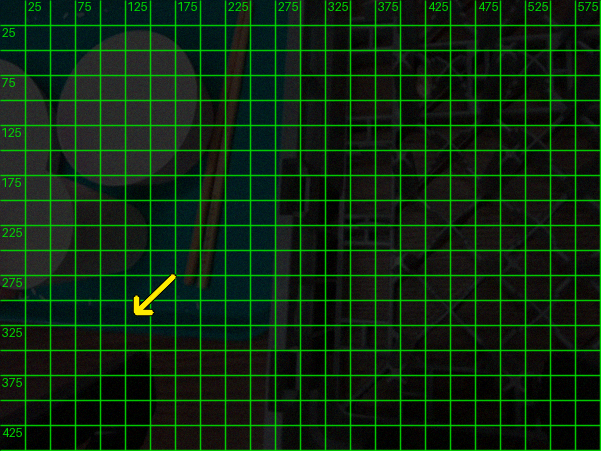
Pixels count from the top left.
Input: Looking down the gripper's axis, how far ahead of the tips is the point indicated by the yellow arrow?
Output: About 19.3cm
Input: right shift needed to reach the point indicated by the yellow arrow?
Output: Nope
